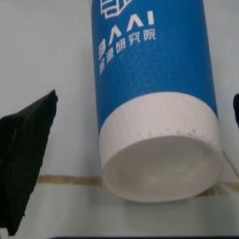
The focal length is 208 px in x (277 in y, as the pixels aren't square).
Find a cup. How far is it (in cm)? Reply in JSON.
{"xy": [154, 62], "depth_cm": 9.0}
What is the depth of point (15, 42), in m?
0.211
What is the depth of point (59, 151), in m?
0.137
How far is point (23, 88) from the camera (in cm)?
17.2
